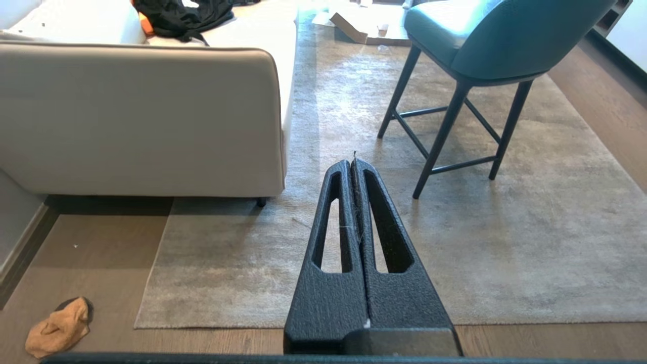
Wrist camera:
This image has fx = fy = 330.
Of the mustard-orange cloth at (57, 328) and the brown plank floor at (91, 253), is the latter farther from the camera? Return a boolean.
True
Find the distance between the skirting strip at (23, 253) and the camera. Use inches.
41.7 in
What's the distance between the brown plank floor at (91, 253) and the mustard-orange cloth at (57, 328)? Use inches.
10.1 in
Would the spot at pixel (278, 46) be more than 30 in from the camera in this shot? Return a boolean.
True
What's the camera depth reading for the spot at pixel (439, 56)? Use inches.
39.1 in
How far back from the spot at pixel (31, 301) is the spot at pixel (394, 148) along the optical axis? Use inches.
19.1 in
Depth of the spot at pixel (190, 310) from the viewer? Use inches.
39.6 in
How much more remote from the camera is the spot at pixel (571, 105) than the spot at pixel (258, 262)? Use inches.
26.1 in
